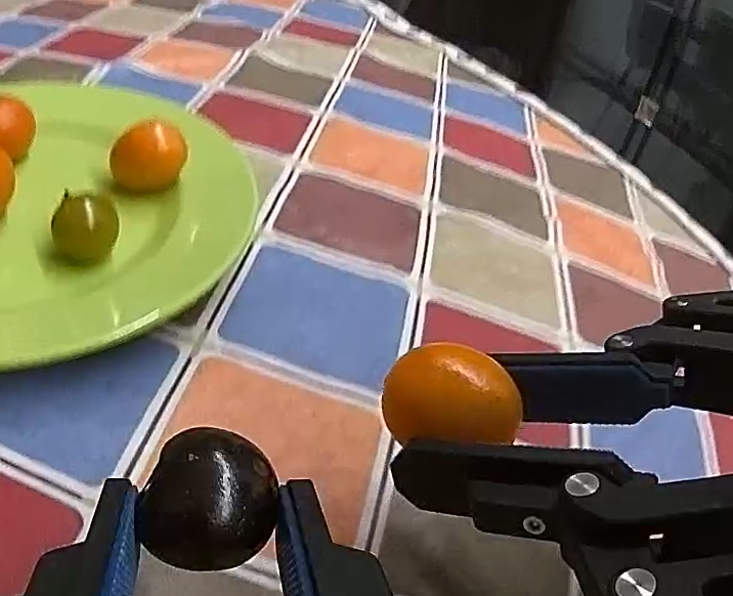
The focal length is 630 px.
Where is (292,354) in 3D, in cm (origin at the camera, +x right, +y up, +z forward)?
(-2.8, -2.1, 23.5)

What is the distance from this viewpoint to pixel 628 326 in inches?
12.43

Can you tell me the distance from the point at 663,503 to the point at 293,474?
12.4cm

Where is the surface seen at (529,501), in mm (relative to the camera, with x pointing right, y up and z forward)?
(35, -41, 123)

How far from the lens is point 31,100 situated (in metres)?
0.309

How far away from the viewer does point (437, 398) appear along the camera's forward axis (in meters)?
0.151

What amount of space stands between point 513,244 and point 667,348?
0.626ft

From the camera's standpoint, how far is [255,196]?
0.271 m

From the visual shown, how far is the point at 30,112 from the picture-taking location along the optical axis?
27.6 cm

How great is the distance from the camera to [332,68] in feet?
1.588

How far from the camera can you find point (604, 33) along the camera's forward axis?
1341 millimetres

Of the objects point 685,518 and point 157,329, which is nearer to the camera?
point 685,518

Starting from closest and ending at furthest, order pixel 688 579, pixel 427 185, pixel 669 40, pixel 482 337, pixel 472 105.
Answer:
pixel 688 579 → pixel 482 337 → pixel 427 185 → pixel 472 105 → pixel 669 40

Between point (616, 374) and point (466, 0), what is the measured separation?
2451 mm

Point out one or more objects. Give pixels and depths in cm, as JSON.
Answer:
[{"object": "green plate", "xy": [195, 255], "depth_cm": 23.8}, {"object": "dark plum", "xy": [208, 513], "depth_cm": 10.8}]

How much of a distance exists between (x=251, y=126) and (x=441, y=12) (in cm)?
214.7

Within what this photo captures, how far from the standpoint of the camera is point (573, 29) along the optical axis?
1400 millimetres

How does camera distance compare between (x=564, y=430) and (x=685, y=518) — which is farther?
(x=564, y=430)
